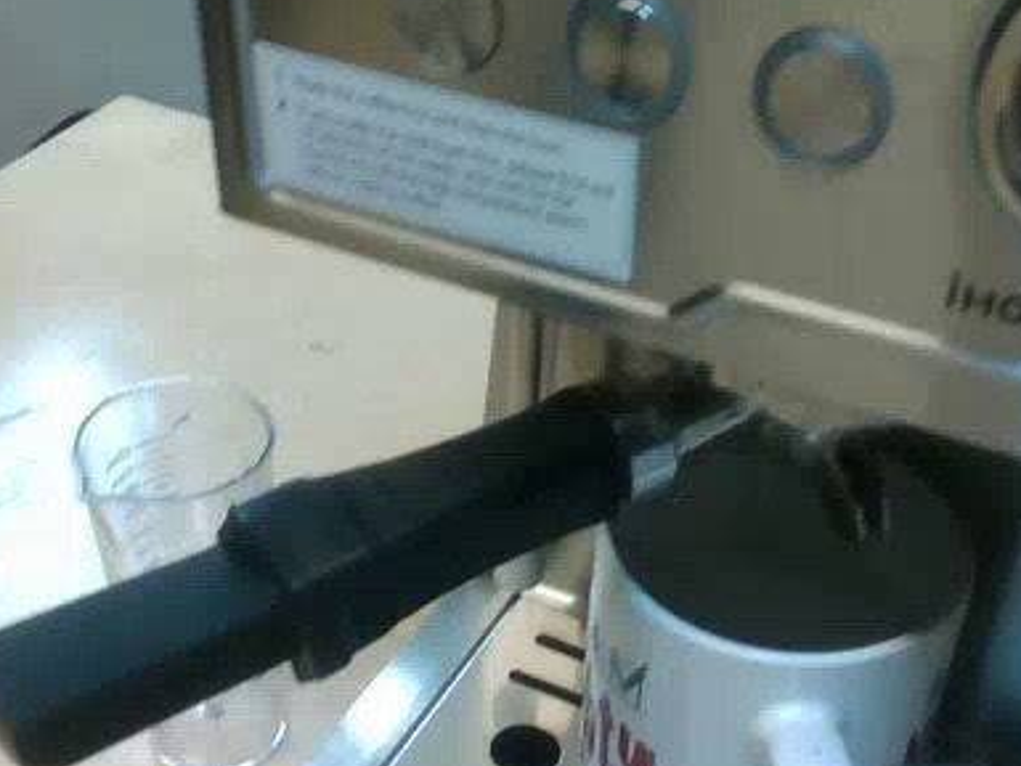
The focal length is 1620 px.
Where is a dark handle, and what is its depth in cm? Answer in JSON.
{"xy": [322, 563], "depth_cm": 26.4}
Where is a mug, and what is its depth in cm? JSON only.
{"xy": [775, 621], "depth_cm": 32.6}
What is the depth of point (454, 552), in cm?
27.9
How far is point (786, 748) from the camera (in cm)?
31.7
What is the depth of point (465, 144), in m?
0.260
